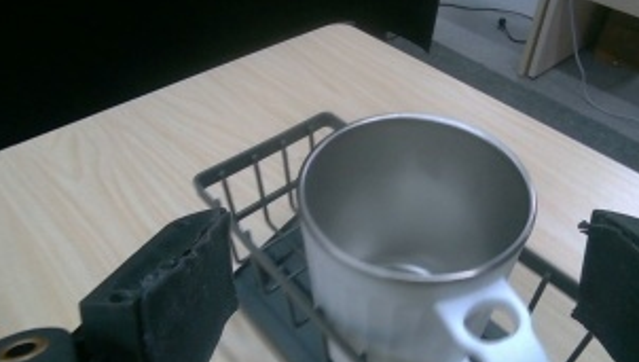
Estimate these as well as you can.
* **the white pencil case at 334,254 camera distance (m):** No white pencil case visible
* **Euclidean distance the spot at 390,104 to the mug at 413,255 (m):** 0.260
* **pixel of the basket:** 257,170
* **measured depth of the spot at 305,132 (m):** 0.279
